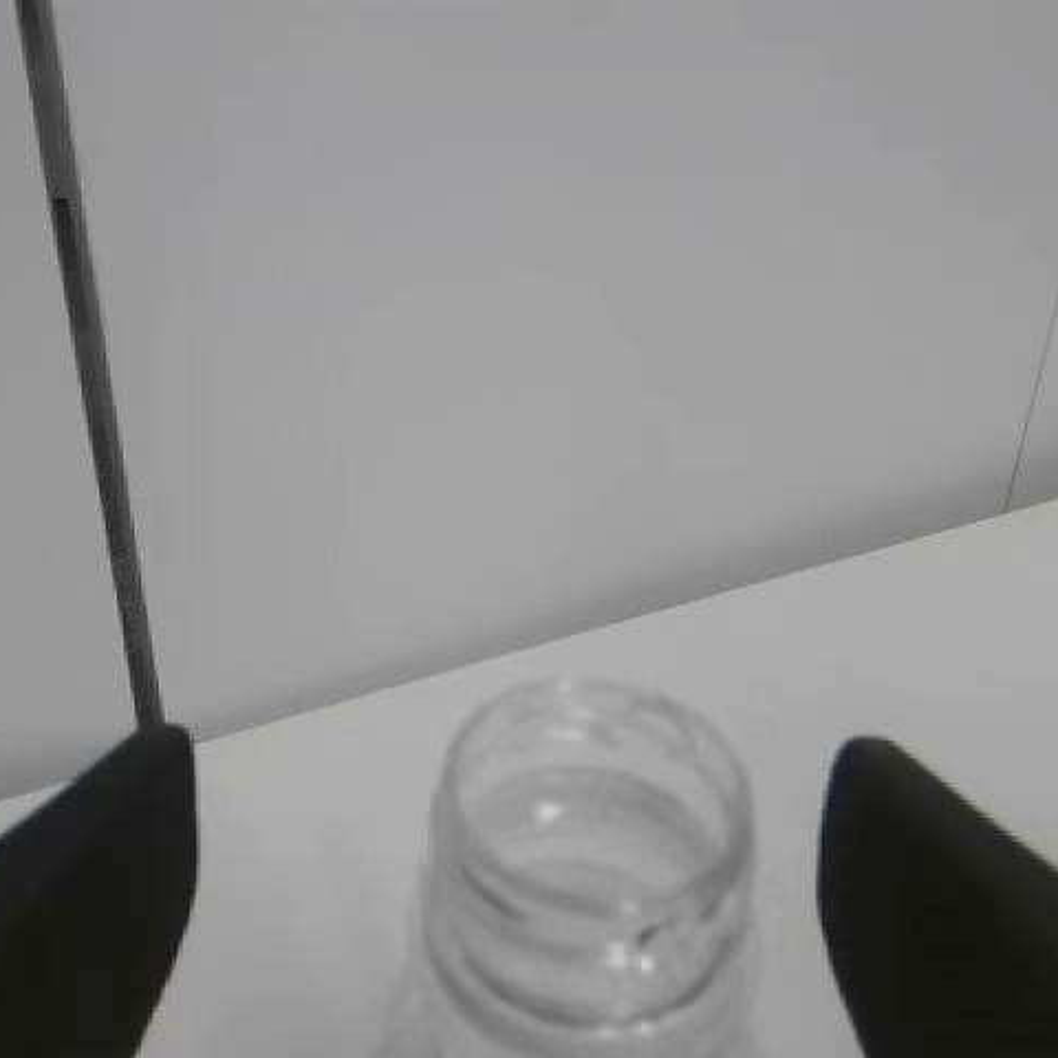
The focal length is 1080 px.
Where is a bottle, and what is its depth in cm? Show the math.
Position in the image: (580, 920)
Endpoints: (424, 868), (752, 868)
Span in the image = 752 - 424 = 328 px
Actual span ≈ 9.4 cm
Depth = focal length * actual span / span in the image = 1080 * 9.4 / 328 = 31.0 cm
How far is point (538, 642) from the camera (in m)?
0.41
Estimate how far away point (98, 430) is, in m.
0.29
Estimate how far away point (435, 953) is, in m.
0.29
